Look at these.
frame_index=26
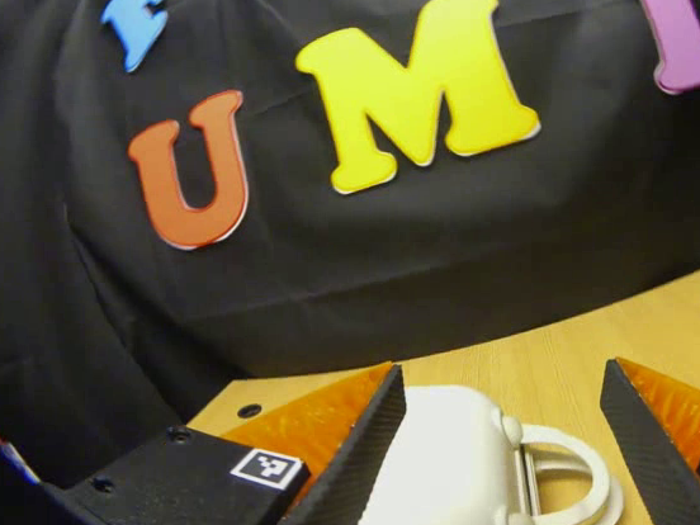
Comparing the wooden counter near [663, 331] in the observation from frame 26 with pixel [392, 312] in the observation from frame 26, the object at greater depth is pixel [392, 312] in the observation from frame 26.
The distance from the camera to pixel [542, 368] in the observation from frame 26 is 51.6 cm.
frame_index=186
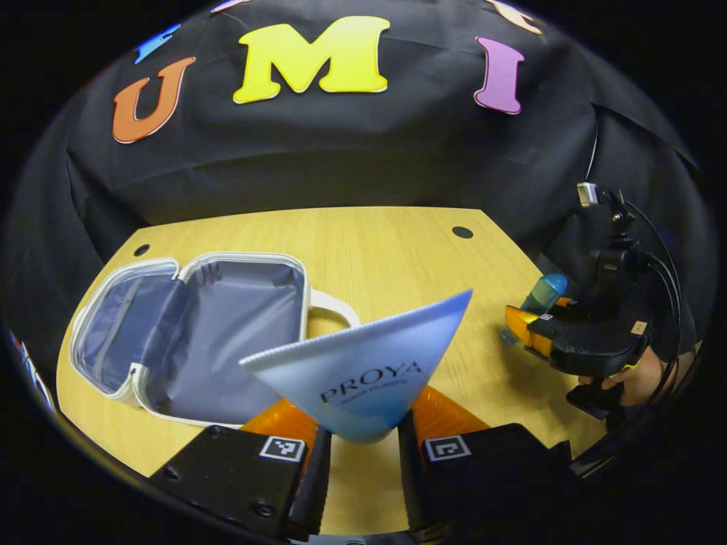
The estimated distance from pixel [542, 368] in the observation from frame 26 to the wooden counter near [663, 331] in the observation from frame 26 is 19.1 cm.
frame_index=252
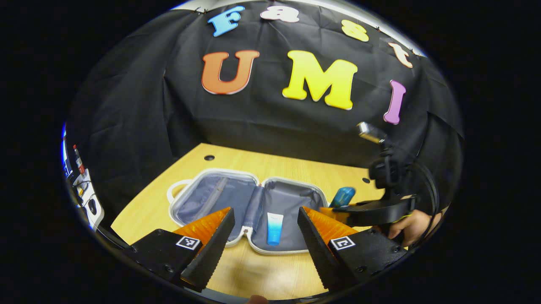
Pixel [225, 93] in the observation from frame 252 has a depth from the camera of 56.4 cm.
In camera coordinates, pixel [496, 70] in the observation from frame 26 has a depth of 47.5 cm.
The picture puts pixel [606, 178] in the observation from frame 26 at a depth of 47.2 cm.
